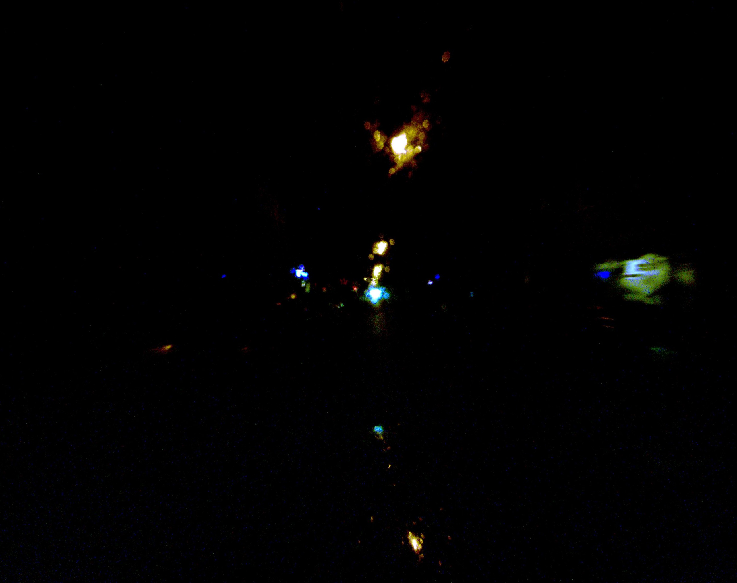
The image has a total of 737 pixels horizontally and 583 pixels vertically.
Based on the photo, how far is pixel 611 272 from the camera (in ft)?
33.4

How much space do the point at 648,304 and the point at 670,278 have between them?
1.06 meters

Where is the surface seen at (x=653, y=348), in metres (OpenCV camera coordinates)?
(4.72, 0.90, 4.31)

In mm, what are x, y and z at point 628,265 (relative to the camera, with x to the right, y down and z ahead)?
(10844, -1208, 10859)

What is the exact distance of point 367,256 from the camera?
4205 centimetres

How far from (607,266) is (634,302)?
210 centimetres

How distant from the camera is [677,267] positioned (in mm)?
8386

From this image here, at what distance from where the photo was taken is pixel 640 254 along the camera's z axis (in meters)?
8.90

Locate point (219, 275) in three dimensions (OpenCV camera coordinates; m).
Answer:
(-5.59, -0.71, 9.64)

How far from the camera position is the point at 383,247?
3963 centimetres

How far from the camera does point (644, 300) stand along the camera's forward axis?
889cm

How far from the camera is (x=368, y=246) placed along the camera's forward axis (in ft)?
143

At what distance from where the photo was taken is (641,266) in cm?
1085

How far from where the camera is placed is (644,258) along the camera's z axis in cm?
899
